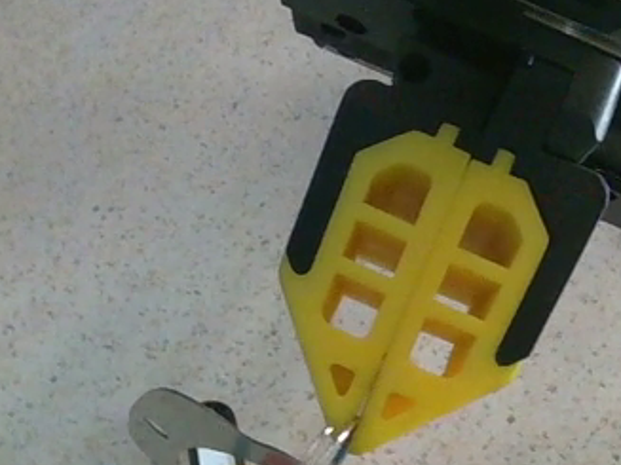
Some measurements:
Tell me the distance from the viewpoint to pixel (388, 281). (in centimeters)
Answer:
13.7
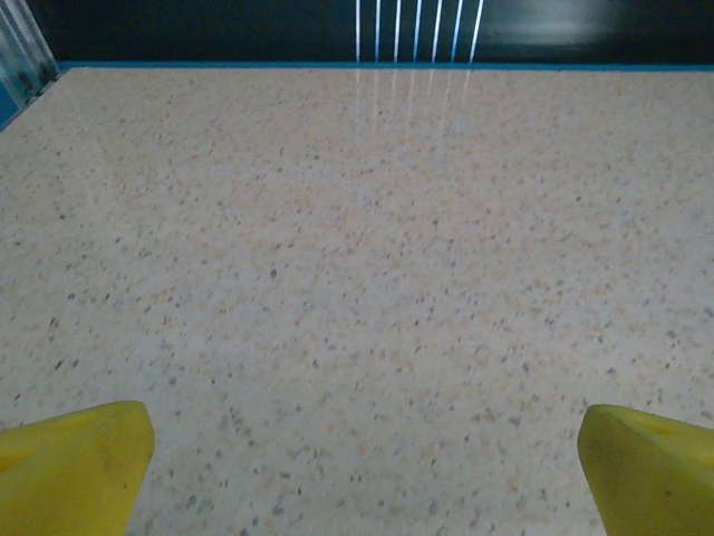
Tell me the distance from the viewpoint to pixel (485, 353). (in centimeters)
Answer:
19.1
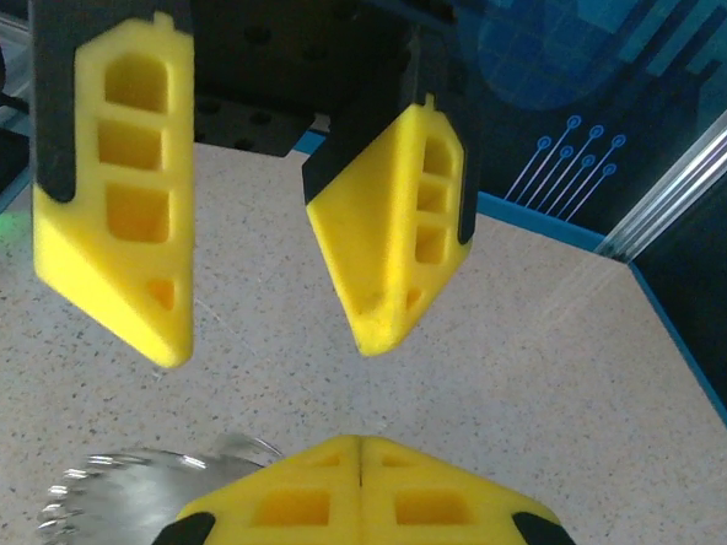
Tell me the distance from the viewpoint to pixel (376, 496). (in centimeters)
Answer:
6.7
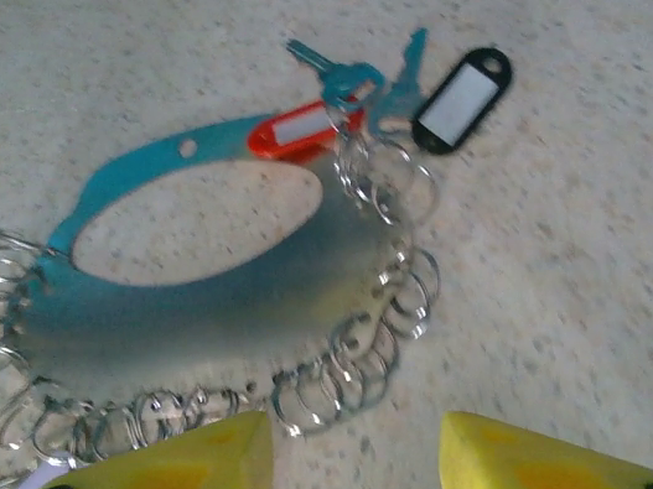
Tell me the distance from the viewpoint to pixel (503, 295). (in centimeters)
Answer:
15.7
